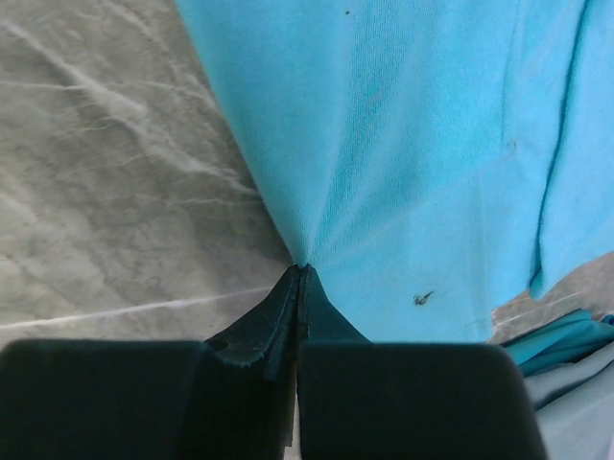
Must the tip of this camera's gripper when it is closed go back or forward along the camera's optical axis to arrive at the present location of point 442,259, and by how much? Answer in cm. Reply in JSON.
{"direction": "forward", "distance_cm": 4.5}

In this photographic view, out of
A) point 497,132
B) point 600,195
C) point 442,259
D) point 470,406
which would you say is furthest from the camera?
point 600,195

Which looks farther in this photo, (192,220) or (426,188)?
(426,188)

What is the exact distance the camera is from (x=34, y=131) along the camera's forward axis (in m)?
0.09

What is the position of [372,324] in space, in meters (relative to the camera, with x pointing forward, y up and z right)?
(0.200, -0.051, 0.031)

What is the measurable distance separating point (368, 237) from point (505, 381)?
0.418 ft

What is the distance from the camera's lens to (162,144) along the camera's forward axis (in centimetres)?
10.6

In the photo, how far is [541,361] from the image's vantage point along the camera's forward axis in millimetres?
291

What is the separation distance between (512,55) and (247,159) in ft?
0.34

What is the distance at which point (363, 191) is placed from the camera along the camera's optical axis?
0.14 m

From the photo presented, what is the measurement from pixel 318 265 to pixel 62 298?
0.09 m

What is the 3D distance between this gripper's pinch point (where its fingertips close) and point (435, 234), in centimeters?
7.1

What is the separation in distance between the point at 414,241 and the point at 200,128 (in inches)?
4.31

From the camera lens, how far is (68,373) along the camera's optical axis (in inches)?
1.27

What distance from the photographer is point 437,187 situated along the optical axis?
0.521 feet

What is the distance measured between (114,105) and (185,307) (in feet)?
0.26

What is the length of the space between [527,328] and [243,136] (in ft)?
0.96

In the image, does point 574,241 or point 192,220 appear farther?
point 574,241

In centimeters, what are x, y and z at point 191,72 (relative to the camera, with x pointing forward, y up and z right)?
(9.8, 4.1, -3.2)

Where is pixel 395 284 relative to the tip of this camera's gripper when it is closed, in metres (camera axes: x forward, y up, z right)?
(0.039, -0.010, 0.046)

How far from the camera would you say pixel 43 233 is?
10.8cm

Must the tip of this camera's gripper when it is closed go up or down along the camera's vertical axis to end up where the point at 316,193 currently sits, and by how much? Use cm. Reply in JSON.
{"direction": "up", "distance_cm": 3.1}

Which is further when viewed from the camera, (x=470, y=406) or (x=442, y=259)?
(x=442, y=259)

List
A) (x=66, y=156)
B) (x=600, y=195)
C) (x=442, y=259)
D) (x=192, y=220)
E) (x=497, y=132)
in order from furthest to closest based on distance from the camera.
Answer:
1. (x=600, y=195)
2. (x=442, y=259)
3. (x=497, y=132)
4. (x=192, y=220)
5. (x=66, y=156)

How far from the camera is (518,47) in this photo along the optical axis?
0.446 feet

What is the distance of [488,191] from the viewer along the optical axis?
17.8cm

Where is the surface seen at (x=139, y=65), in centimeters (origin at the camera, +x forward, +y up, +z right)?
(9.2, 4.0, -4.3)
